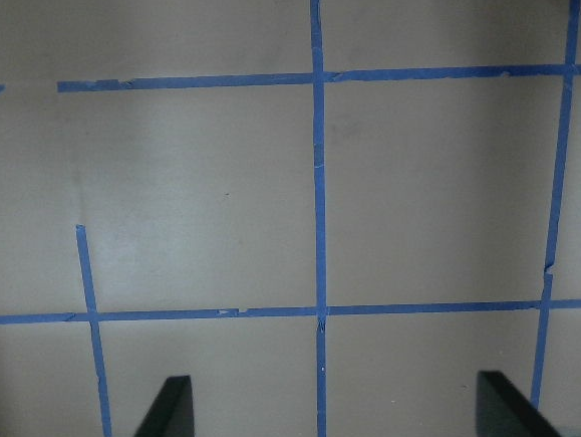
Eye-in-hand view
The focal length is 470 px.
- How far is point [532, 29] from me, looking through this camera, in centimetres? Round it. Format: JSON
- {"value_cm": 43}
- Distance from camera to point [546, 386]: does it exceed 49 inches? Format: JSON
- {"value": false}
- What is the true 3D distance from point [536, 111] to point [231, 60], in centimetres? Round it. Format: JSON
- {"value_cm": 30}
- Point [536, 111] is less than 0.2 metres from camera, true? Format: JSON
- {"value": false}
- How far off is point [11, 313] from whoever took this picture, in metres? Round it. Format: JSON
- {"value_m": 0.51}
